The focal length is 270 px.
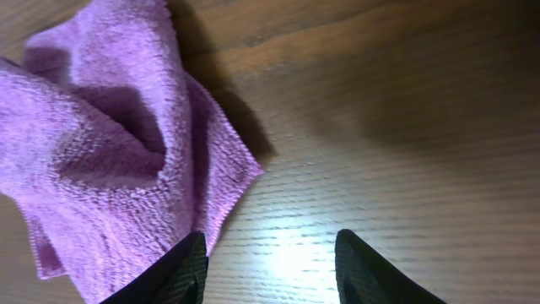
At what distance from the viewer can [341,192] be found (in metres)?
0.143

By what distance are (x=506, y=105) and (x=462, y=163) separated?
28 mm

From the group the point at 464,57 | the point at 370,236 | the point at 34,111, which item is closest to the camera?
the point at 464,57

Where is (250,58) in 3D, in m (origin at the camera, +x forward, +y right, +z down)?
(0.151, -0.010, -0.051)

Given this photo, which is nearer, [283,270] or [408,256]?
[408,256]

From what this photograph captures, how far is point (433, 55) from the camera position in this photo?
0.119 meters

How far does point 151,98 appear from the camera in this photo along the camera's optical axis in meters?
0.156

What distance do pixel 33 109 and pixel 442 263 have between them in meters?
0.238

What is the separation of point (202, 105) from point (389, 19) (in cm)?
10.4

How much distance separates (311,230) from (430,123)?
0.264 feet

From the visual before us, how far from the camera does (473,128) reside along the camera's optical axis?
0.117m

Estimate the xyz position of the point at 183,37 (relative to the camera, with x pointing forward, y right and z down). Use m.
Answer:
(0.166, -0.051, -0.069)

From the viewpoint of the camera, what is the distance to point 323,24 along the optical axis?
0.134 metres

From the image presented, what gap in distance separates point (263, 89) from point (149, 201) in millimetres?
85

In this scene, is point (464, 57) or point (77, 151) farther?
point (77, 151)

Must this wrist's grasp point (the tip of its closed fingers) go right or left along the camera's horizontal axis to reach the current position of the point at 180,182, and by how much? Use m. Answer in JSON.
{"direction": "left", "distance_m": 0.046}

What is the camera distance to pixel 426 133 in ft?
0.407

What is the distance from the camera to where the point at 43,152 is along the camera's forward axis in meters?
0.153

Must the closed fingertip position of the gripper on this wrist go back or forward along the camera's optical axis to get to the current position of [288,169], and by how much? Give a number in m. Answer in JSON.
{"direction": "forward", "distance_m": 0.057}

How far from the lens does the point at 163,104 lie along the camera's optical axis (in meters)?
0.150

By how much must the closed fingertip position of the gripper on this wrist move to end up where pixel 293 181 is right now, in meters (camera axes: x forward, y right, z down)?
(0.057, 0.014, -0.018)

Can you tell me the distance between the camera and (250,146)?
0.521 ft

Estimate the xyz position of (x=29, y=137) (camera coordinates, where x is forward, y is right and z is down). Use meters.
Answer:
(0.165, -0.144, -0.008)

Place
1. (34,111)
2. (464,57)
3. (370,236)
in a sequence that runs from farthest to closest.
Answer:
1. (34,111)
2. (370,236)
3. (464,57)

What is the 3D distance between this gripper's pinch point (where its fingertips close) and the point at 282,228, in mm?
65

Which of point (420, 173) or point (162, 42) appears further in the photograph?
point (162, 42)
